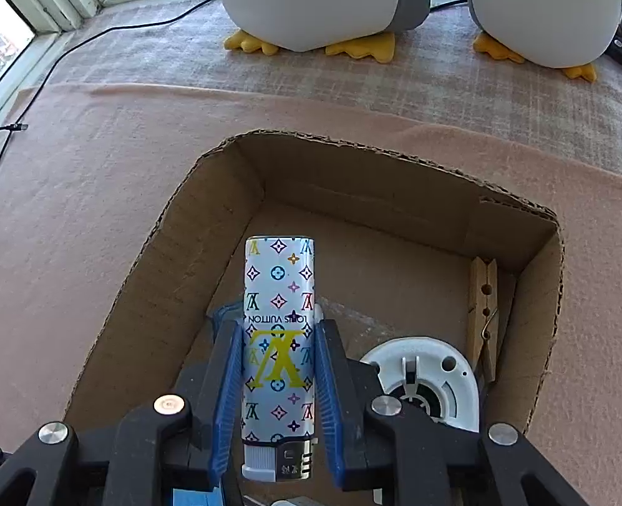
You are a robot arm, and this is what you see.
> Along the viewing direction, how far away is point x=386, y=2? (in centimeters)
23.0 centimeters
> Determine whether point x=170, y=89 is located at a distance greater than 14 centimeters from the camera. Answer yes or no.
Yes
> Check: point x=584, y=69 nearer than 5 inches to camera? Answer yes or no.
No
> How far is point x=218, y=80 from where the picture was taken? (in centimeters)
29.7 centimeters
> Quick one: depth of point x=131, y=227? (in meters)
0.255 meters
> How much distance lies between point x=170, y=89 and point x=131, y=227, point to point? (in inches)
5.4 inches
